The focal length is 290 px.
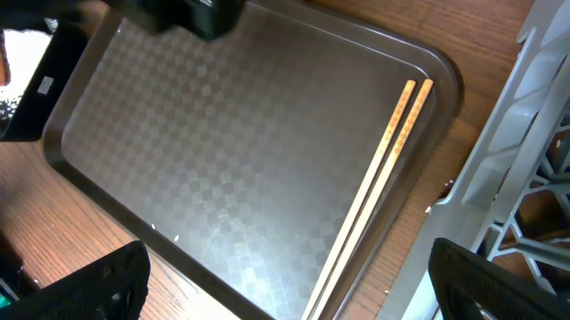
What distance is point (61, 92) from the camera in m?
0.375

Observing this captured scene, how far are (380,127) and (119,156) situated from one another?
0.295 m

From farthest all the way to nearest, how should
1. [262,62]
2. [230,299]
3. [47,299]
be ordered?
[262,62]
[230,299]
[47,299]

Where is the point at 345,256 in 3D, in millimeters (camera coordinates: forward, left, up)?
(259, -56, -88)

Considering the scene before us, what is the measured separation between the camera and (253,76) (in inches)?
12.12

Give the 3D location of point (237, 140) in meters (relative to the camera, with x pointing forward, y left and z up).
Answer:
(0.303, 0.047, 0.019)

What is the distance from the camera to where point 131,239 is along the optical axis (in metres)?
0.330

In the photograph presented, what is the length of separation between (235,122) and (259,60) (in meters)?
0.071

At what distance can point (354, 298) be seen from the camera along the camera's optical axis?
25.8 centimetres

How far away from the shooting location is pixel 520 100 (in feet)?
0.606

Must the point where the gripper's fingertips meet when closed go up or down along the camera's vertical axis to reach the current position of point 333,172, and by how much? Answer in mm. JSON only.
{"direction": "up", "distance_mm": 21}

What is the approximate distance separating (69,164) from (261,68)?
27.5cm

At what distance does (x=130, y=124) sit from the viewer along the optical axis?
34.4 centimetres

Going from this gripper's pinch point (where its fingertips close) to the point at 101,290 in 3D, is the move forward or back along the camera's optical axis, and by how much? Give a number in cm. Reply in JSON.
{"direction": "back", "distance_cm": 2.3}

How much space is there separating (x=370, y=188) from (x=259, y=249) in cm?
12.1

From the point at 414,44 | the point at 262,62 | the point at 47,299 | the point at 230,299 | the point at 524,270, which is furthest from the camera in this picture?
the point at 262,62

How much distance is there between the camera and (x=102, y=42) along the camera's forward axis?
366 millimetres

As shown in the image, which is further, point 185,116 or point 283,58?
point 185,116

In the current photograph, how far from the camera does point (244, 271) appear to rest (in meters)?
0.284

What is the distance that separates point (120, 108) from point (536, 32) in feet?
1.342

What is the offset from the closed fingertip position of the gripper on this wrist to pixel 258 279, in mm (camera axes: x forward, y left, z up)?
(184, 23, -82)

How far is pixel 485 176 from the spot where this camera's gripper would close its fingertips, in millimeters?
155

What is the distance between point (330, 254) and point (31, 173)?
0.404 meters

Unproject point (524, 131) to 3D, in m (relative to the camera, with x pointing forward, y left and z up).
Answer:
(0.176, -0.149, 0.017)

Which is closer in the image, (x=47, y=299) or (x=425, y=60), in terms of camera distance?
(x=47, y=299)

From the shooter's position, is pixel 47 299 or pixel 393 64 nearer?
pixel 47 299

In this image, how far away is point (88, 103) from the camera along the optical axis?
14.42 inches
